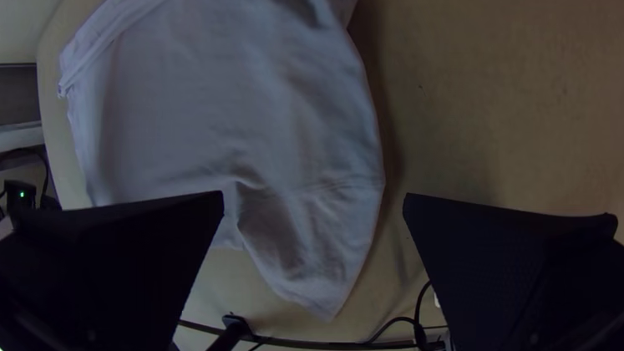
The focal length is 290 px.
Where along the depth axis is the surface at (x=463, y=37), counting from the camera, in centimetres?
It's 20.0 cm away.

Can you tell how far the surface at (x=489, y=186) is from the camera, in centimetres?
Somewhere near 22.9 cm.

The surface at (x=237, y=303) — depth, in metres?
Close to 0.385 m.

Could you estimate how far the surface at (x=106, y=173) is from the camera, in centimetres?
Roughly 42.3 cm from the viewpoint.

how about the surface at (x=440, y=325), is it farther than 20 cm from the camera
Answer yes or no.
yes

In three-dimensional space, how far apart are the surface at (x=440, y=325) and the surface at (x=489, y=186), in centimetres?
I'd say 18.2 cm.

